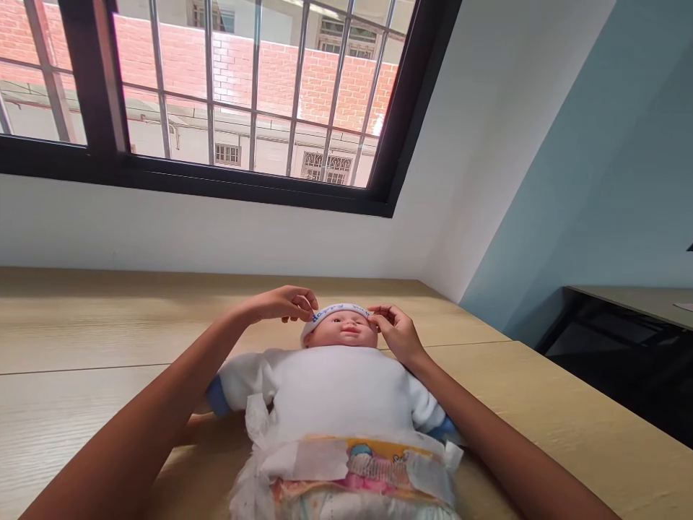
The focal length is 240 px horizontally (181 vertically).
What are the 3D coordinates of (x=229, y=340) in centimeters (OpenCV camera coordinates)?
(-13.4, 12.2, 26.8)

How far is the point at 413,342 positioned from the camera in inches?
13.43

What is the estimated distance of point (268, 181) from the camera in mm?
625

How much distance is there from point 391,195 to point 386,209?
0.058m

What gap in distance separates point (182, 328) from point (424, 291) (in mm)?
654

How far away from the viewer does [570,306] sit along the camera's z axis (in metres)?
1.192

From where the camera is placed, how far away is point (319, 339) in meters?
0.328

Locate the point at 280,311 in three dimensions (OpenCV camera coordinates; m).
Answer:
(-0.088, 0.091, 0.314)

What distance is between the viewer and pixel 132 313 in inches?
18.44

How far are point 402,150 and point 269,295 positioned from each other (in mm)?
652

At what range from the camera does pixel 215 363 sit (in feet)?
0.843

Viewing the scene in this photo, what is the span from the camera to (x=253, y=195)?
64.3 cm

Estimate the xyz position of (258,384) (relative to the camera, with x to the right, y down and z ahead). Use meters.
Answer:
(-0.099, 0.185, 0.264)

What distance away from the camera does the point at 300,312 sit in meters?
0.341

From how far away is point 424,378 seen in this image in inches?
12.29

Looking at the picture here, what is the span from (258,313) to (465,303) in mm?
651
